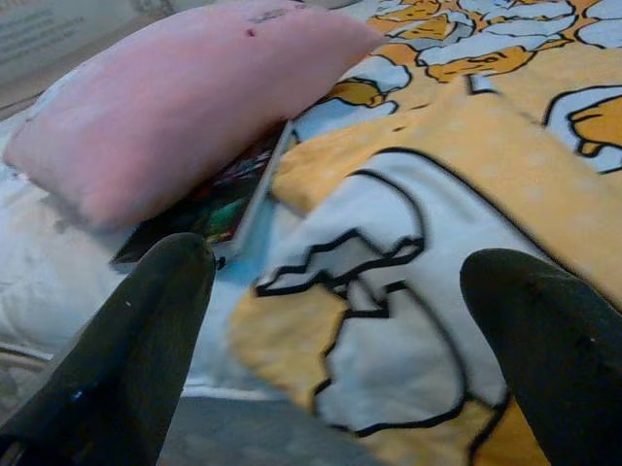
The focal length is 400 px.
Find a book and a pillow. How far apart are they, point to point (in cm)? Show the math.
Book: pixel (219, 211), depth ≈ 34.9 cm
Pillow: pixel (152, 116), depth ≈ 33.0 cm
Gap in the image plane ≈ 9.4 cm
Depth gap = 34.9 - 33.0 = 1.9 cm
Total distance = √(gap in the image plane² + depth gap²) = √(9.4² + 1.9²) = 9.6 cm
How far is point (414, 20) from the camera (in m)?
0.749
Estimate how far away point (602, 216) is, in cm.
19.9
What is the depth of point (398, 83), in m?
0.504
